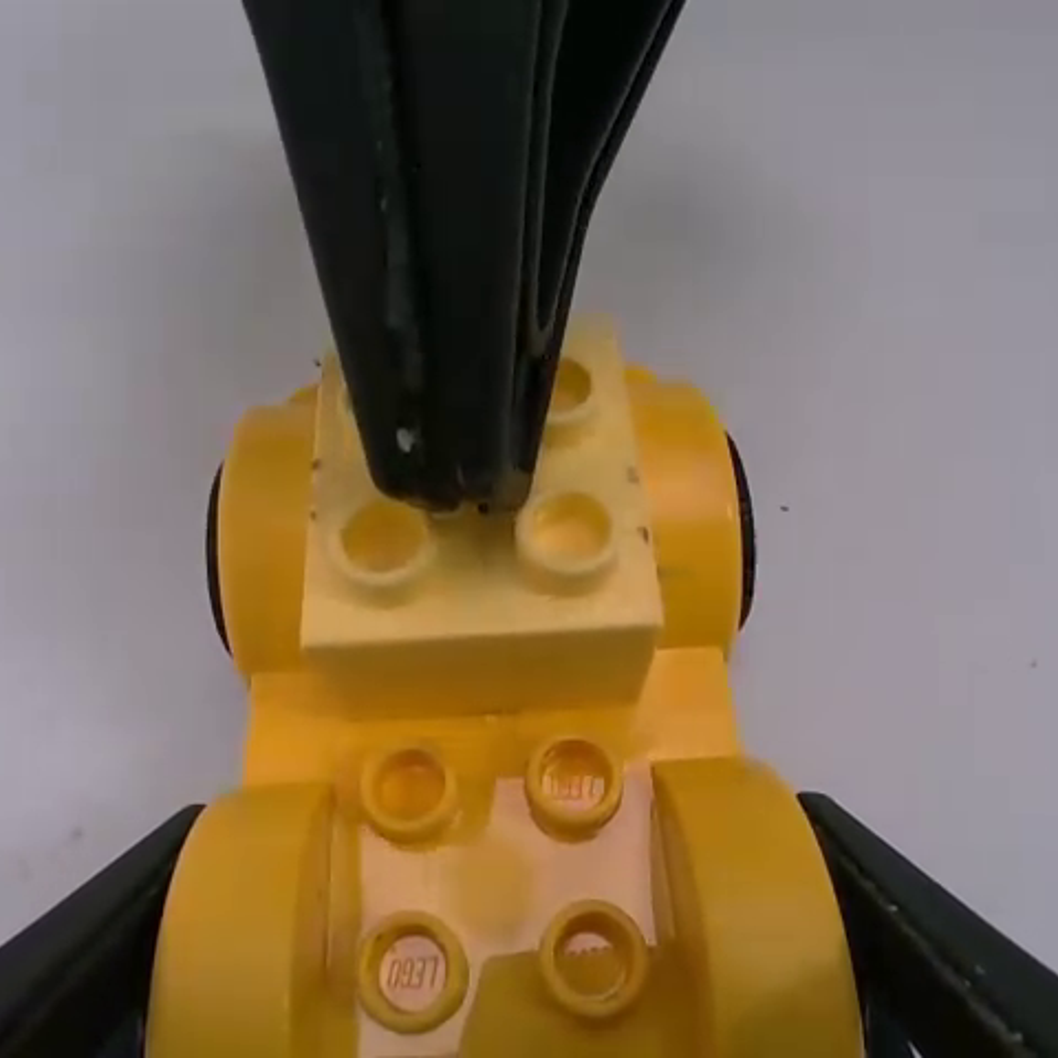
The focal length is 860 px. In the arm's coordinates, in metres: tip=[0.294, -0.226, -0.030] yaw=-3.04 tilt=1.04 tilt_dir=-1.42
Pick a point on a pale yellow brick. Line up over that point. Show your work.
Pale yellow brick: pixel (481, 620)
Going straight down, the gripper lands at: (503, 849)
Offset right in the image ≈ 0.000 m
Offset up in the image ≈ 0.012 m
Image right, in the arm's axes = (cos(yaw), sin(yaw)) = (cos(-3.04), sin(-3.04)) = (-0.995, -0.101)
Image up, in the arm's axes = (-sin(yaw), cos(yaw)) = (0.101, -0.995)
Move = offset right * image right + offset up * image up = 0.000 * (-0.995, -0.101) + 0.012 * (0.101, -0.995) = (0.001, -0.012) m
Target = tip + move = (0.294, -0.226) + (0.001, -0.012) = (0.295, -0.238) m
Distance to move = sqrt(0.001^2 + (-0.012)^2) = 0.012 m
Lined up already (within 0.02 m)? 0.012 < 0.02, so yes
